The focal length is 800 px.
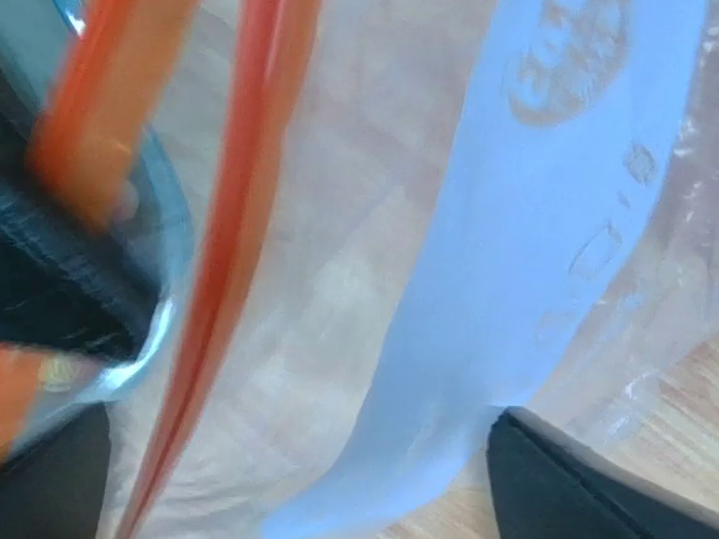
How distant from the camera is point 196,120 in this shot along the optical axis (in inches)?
15.03

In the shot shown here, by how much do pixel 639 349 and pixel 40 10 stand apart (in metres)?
0.330

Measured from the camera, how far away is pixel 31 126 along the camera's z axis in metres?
0.104

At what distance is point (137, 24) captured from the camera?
91 mm

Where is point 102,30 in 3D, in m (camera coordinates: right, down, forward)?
(-0.029, -0.027, 0.090)

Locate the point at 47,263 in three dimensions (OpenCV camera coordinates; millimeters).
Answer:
(-44, -1, 108)

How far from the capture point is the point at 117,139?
10.3cm

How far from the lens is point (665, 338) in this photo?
34.8cm

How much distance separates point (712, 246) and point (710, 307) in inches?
1.05

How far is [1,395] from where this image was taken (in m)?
0.136

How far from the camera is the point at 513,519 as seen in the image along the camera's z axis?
13.0cm

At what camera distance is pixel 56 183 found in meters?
0.105

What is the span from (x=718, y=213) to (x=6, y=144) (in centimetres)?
30.1

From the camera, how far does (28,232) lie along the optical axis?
103 mm

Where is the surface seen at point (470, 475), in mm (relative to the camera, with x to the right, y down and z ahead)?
(51, 96, 368)
